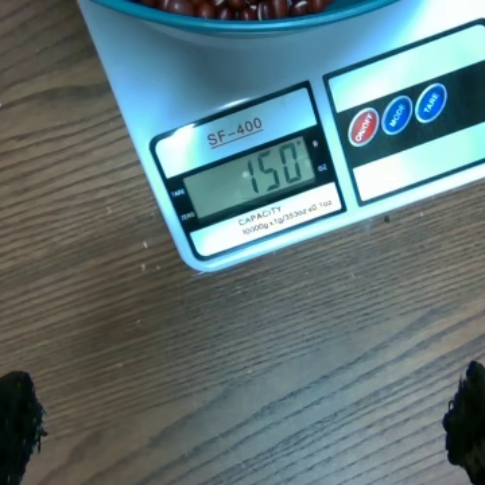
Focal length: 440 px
the scale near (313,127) target offset from fingertips ... right: 2 centimeters; up: 4 centimeters; forward: 11 centimeters
gripper translation to the display near (271,170) ... right: 1 centimeter; up: 2 centimeters; forward: 11 centimeters
